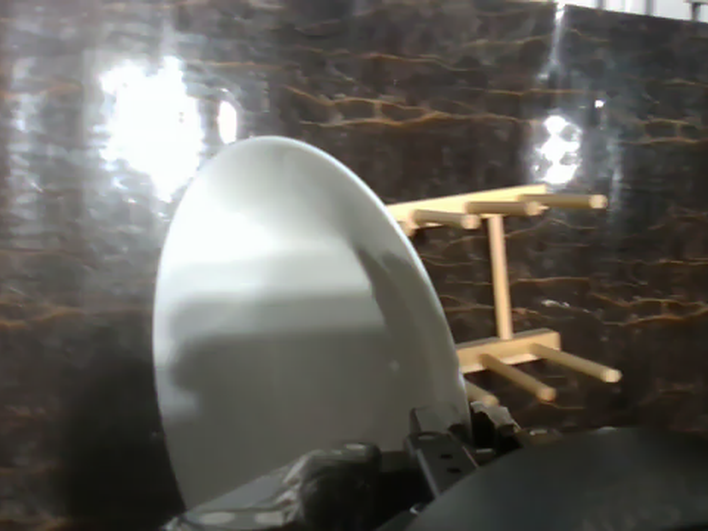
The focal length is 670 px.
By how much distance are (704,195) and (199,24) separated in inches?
16.74

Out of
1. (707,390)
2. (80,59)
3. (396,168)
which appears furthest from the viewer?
(707,390)

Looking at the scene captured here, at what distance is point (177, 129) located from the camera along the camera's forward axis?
45.9cm

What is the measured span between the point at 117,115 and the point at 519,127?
296 millimetres

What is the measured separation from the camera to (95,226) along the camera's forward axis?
45.2cm

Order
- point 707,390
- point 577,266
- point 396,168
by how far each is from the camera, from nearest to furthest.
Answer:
1. point 396,168
2. point 577,266
3. point 707,390

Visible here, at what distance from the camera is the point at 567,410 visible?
0.552 m

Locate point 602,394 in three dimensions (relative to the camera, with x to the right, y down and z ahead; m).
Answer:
(0.206, 0.107, 0.558)

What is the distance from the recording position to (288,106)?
476mm

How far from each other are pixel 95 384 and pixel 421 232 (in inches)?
10.18

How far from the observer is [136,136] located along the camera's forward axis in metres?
0.453

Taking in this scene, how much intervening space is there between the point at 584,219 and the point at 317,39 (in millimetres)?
252

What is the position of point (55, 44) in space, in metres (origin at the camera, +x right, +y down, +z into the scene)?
(-0.195, -0.144, 0.436)

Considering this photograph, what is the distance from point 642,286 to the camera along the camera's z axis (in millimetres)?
558

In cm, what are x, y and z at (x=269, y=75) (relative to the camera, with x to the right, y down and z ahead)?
(-6.0, -13.4, 47.1)

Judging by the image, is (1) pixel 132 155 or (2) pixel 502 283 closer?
(1) pixel 132 155

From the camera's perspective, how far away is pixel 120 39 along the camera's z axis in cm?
44.5

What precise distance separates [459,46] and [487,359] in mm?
234

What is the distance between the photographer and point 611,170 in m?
0.542

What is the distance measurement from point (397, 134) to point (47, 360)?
11.53 inches

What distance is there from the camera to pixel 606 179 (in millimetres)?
542

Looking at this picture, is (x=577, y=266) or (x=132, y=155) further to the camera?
(x=577, y=266)
